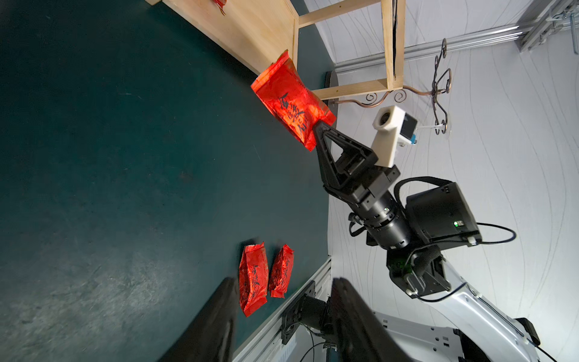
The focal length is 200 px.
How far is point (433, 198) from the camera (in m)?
0.26
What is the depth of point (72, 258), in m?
0.16
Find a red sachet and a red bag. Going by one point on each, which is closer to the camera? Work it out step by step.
Red sachet: pixel (292, 103), depth ≈ 22.4 cm
Red bag: pixel (282, 267), depth ≈ 40.8 cm
Comparison: 22.4 < 40.8
Closer: red sachet
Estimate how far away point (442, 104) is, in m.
0.67
